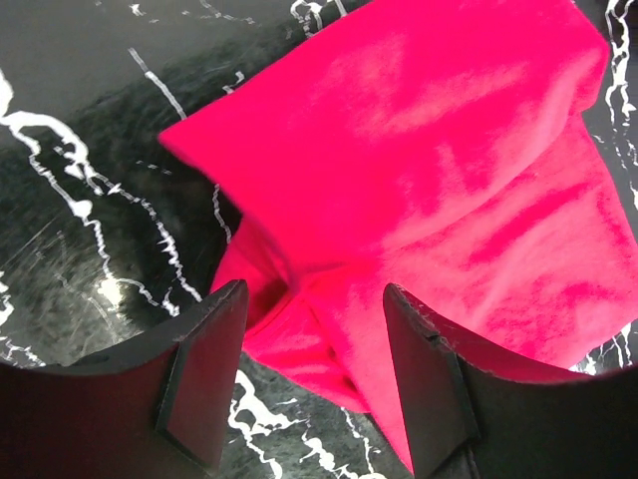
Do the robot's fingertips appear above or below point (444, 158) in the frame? below
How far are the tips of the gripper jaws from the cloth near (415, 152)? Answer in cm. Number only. 7.2
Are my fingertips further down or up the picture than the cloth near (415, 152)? down
